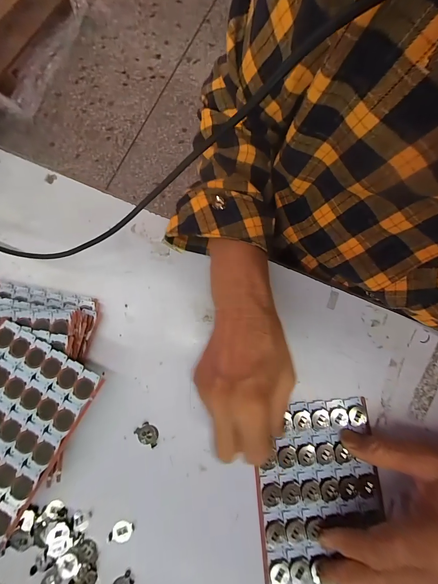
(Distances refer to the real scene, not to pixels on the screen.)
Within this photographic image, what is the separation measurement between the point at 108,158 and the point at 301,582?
1.352m

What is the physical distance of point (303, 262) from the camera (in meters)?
0.296

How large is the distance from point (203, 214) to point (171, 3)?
5.805ft

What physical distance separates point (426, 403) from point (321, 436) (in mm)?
111

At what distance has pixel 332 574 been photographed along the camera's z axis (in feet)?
0.769

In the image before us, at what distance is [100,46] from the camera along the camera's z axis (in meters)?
1.202

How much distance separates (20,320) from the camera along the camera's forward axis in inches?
10.21

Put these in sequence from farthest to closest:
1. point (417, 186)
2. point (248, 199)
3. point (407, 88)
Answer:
1. point (248, 199)
2. point (417, 186)
3. point (407, 88)

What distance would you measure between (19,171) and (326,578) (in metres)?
0.506

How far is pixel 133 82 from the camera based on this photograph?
3.886 feet

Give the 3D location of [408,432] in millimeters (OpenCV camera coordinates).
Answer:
(181, 132, 252)

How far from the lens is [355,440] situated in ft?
0.808

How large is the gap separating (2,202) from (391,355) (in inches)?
18.24

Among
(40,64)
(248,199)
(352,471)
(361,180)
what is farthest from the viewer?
(40,64)

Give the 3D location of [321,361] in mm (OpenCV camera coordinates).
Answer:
(106, 70, 270)

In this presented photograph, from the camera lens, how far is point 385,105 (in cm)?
13.5

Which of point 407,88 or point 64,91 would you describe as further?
point 64,91

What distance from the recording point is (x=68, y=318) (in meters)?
0.258

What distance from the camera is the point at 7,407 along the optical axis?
0.245 m

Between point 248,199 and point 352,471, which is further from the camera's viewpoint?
point 352,471

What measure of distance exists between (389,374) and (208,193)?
257mm

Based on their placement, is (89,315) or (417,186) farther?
(89,315)

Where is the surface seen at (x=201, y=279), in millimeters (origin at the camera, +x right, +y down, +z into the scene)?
(-18, -16, 278)
